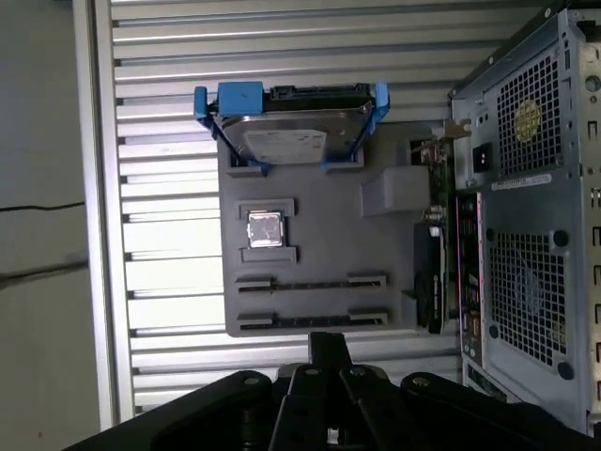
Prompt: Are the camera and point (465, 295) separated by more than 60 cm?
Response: No.

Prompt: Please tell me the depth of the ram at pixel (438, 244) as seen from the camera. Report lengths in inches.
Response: Approx. 11.8 in.

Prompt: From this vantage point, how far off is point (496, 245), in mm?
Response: Approx. 301 mm.

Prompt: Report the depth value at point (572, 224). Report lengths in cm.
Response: Approx. 21.7 cm.

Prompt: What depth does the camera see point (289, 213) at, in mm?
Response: Approx. 362 mm.

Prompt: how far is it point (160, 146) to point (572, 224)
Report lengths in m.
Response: Approx. 0.353 m.

